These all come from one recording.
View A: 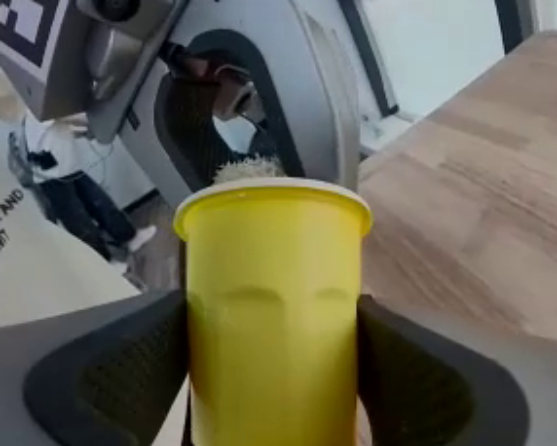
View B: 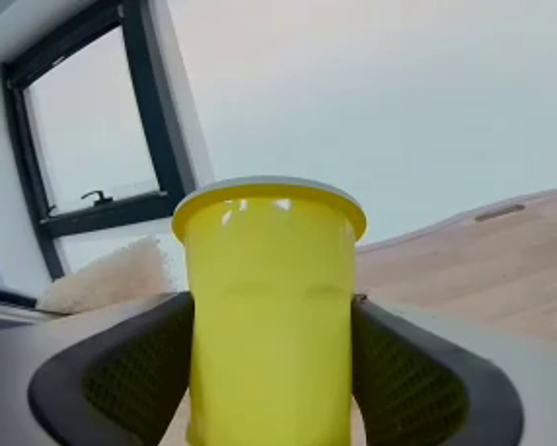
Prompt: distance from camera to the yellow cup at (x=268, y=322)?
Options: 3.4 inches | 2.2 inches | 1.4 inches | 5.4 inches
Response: 3.4 inches

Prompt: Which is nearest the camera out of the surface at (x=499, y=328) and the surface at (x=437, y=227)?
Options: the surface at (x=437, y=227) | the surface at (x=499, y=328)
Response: the surface at (x=499, y=328)

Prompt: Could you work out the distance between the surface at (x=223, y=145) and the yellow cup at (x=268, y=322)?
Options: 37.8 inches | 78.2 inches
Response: 37.8 inches

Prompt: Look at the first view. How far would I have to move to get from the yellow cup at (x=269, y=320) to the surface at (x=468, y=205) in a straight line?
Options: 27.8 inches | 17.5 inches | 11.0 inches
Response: 11.0 inches

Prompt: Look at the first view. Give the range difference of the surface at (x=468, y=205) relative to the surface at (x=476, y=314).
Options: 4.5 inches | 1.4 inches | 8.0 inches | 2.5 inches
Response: 2.5 inches

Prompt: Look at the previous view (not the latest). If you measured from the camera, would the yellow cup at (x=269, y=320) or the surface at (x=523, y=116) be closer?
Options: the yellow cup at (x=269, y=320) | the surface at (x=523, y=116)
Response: the yellow cup at (x=269, y=320)

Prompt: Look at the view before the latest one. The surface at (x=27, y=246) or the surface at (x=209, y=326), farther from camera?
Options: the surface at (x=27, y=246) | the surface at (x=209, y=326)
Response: the surface at (x=27, y=246)

